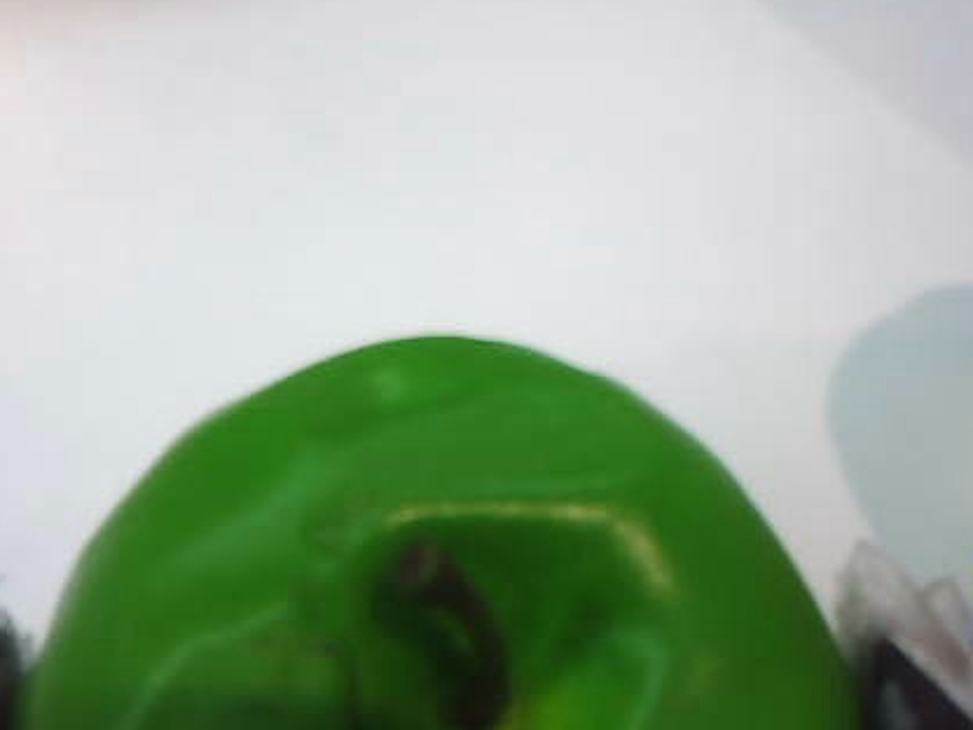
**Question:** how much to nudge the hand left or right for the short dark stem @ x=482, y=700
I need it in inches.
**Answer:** 0.2 inches right.

